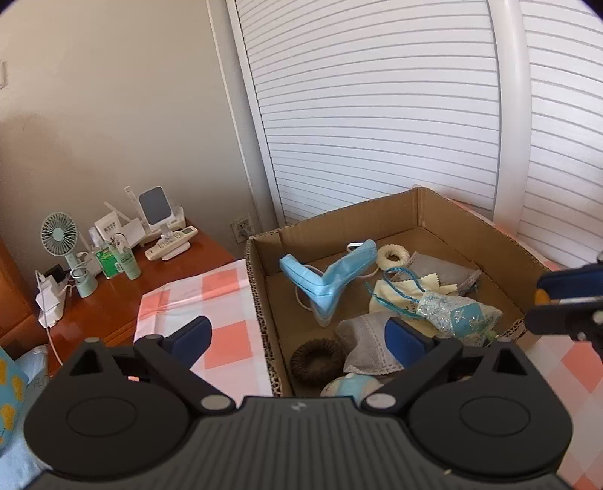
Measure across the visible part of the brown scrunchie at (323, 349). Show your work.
Actual span ≈ 4.7 cm
Edge pixels: (294, 376), (342, 347)
Span in the image = √((342 − 294)² + (376 − 347)²) = 56 px
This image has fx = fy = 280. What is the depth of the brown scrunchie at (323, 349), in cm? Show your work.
Depth = focal length × actual span / span in the image = 280 × 4.7 / 56 = 23.5 cm
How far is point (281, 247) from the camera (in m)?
0.348
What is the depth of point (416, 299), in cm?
24.6
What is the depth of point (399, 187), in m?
0.578
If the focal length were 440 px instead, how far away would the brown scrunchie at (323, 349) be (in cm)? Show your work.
Depth = focal length × actual span / span in the image = 440 × 4.7 / 56 = 36.9 cm
